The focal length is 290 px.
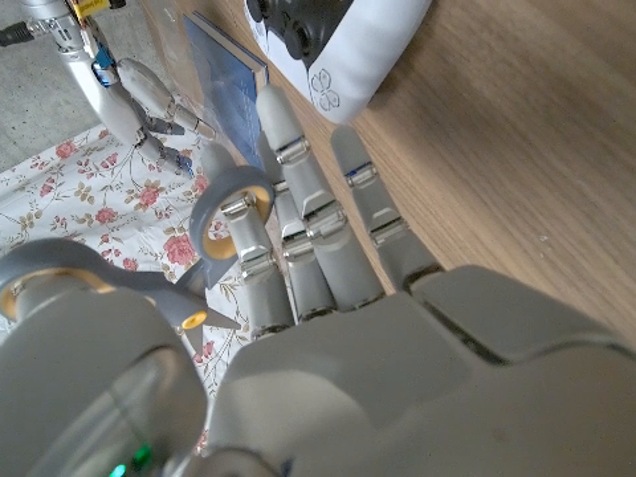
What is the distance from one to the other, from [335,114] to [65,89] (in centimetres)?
103.8

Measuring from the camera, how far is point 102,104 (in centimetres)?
30.2

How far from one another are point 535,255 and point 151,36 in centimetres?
106.7

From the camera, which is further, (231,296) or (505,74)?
(231,296)

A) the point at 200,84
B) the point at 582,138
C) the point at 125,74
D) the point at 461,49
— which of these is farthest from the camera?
the point at 200,84

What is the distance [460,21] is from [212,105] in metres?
0.457

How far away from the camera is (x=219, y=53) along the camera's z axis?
0.399 m

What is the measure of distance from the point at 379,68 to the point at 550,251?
5.22 inches

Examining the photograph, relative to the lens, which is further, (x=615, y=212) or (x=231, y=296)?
(x=231, y=296)

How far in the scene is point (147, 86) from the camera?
311 mm

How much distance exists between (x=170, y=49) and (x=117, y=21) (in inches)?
12.42

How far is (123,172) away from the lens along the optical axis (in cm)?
79.2

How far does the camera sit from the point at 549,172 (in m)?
0.166

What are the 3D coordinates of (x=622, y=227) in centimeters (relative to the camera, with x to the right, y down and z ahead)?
(13.2, -0.4, 15.4)

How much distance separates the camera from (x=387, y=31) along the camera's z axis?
166mm

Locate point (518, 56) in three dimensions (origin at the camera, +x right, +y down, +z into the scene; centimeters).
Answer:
(9.0, -7.7, 15.4)

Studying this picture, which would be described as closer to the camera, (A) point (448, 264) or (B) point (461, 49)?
(B) point (461, 49)

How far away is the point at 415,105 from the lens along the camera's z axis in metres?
0.210

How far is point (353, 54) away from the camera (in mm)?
176

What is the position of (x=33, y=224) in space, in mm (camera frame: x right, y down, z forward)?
(-790, -36, 707)

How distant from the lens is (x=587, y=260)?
0.171 meters

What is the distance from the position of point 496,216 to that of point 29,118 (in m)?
1.201

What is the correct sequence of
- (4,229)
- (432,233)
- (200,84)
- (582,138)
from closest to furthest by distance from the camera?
(582,138) → (432,233) → (200,84) → (4,229)
